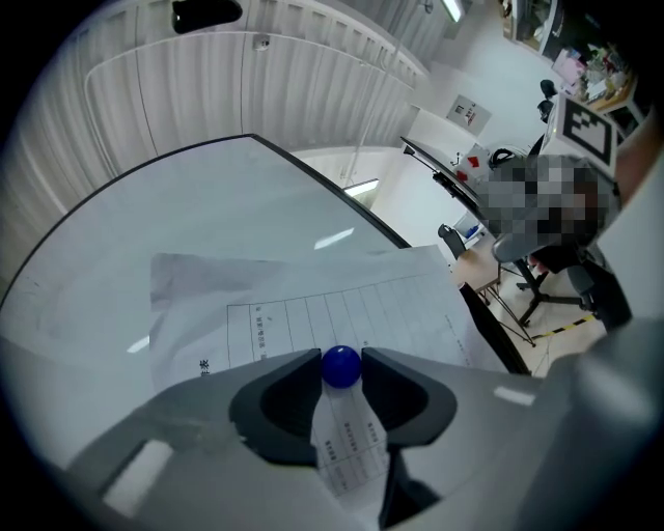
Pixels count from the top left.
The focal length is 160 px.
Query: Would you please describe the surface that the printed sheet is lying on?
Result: It is lying on a smooth, white tabletop with a dark edge.
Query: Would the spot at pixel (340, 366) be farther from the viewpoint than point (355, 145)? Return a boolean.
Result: false
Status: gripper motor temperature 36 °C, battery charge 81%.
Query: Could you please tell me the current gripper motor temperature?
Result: The gripper motor temperature is 36 °C.
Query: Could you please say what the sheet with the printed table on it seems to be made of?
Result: It seems to be made of paper.
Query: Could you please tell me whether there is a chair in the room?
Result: Yes, there is.
